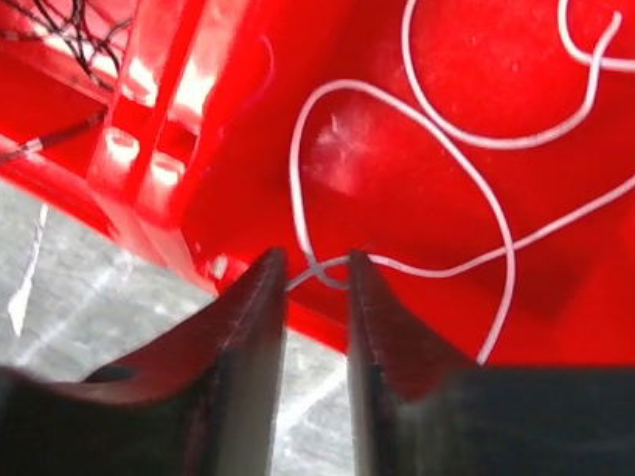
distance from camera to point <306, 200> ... 7.5 in.
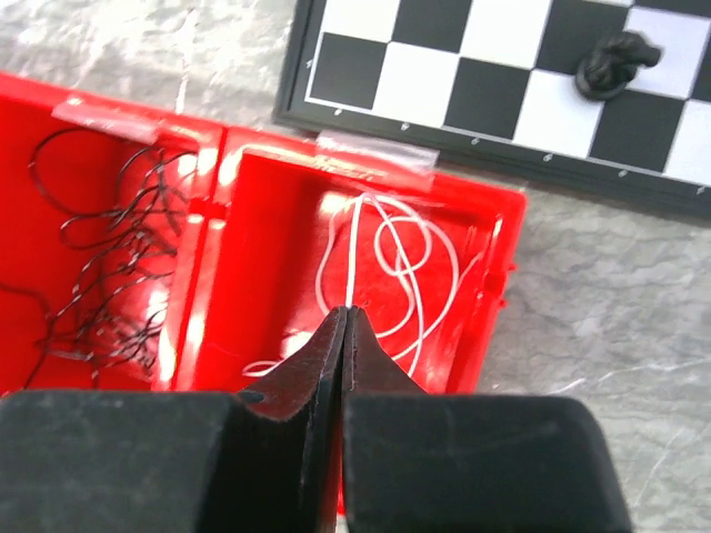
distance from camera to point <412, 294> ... 9.5 in.
